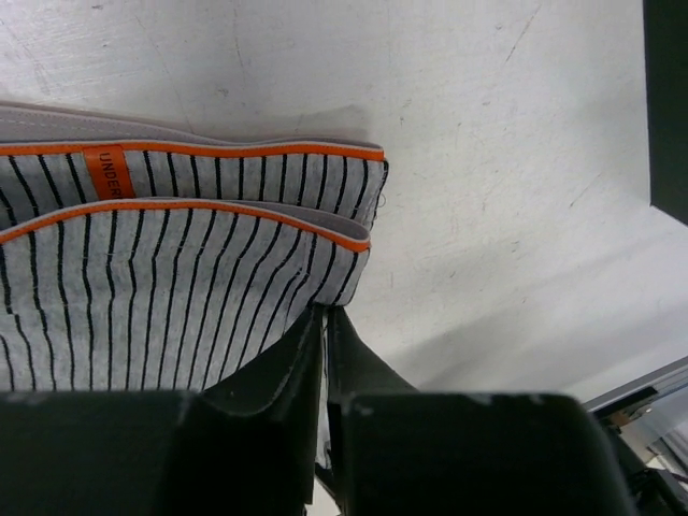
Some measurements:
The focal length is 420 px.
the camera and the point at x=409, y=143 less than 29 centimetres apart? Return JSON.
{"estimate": true}
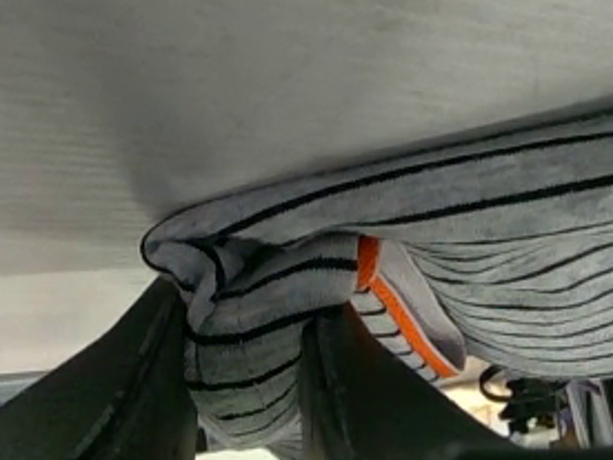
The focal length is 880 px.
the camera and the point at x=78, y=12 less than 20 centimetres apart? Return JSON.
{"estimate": true}
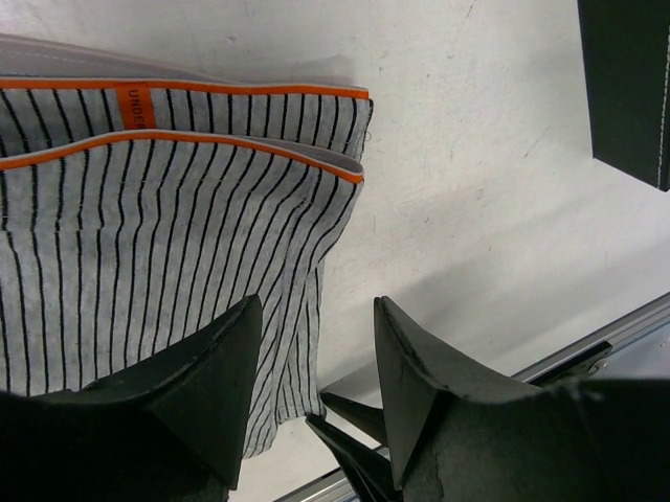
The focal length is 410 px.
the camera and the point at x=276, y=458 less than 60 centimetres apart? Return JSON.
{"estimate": true}
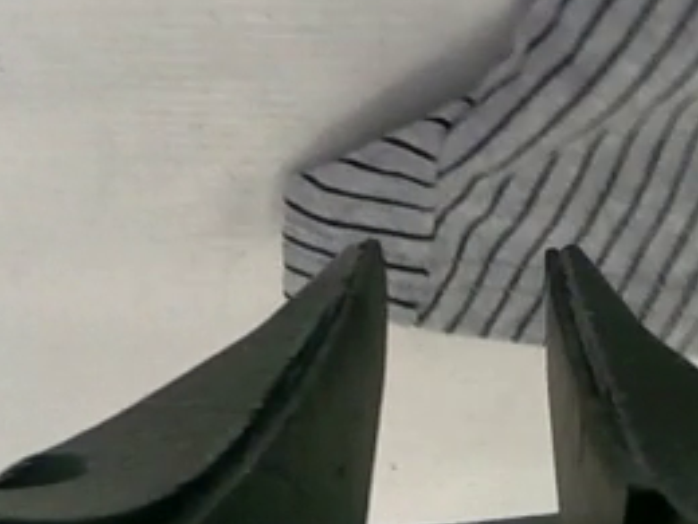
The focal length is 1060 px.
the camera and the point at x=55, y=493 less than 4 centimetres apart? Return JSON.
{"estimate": false}
